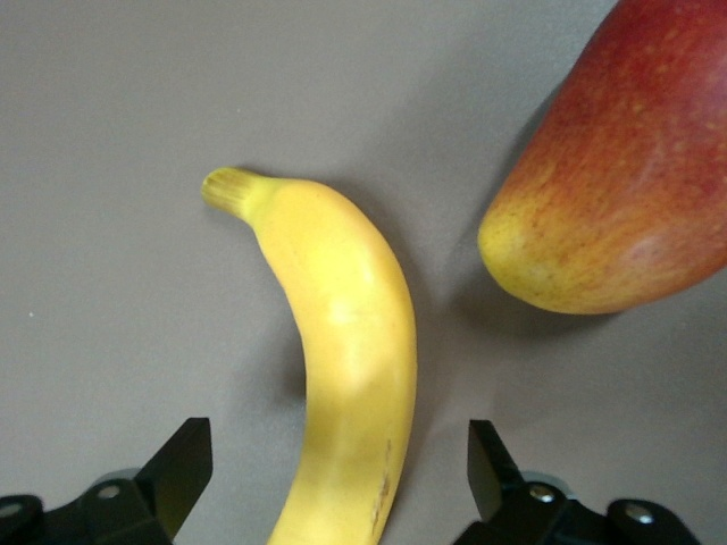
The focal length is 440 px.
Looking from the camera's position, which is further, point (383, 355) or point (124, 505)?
point (383, 355)

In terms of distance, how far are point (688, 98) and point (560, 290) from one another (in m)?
0.051

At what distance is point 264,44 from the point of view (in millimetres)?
172

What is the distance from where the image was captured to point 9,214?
0.202 m

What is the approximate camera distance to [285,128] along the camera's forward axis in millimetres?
172

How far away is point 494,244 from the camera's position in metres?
0.125

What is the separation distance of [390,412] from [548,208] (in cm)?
7.3

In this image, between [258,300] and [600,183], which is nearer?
[600,183]

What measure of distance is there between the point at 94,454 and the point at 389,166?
185mm

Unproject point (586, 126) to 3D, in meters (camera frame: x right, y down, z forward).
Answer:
(0.054, -0.037, 0.107)

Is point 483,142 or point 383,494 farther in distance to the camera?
point 483,142

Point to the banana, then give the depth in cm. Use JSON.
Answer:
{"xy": [345, 352], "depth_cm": 13.4}

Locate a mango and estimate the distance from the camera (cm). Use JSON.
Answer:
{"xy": [619, 170], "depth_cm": 10.2}

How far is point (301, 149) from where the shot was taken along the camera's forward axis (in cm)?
17.2

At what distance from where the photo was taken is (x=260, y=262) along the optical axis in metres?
0.178

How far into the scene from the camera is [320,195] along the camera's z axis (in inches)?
5.82

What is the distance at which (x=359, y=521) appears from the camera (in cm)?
13.7

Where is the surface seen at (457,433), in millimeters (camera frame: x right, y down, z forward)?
(34, 59, 166)

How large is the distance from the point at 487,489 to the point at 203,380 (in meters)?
0.122
